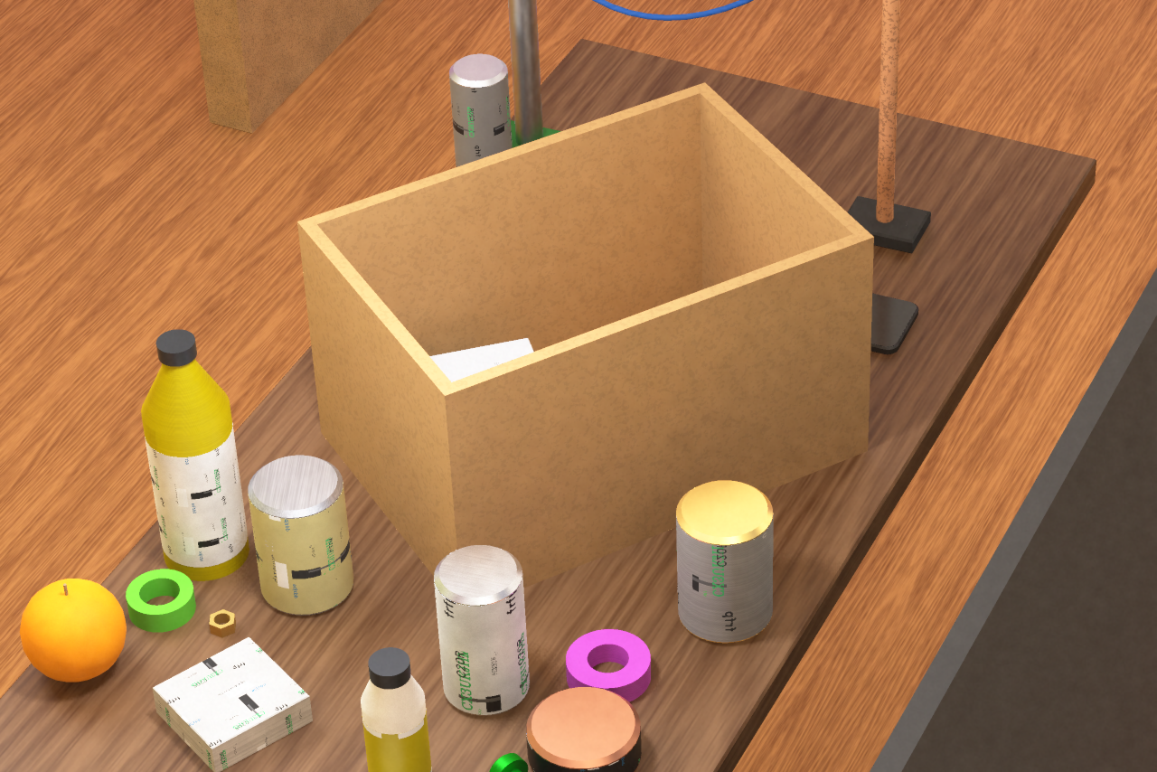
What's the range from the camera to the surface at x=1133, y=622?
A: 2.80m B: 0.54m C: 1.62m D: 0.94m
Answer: A: 2.80m
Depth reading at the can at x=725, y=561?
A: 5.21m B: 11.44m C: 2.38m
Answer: C: 2.38m
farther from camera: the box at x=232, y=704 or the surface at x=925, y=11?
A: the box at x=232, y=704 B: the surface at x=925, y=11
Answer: B: the surface at x=925, y=11
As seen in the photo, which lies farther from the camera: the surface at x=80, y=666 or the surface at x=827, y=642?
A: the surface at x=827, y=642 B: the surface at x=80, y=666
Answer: A: the surface at x=827, y=642
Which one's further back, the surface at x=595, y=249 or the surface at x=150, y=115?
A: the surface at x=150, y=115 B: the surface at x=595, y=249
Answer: A: the surface at x=150, y=115
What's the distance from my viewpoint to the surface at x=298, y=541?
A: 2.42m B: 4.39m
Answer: A: 2.42m
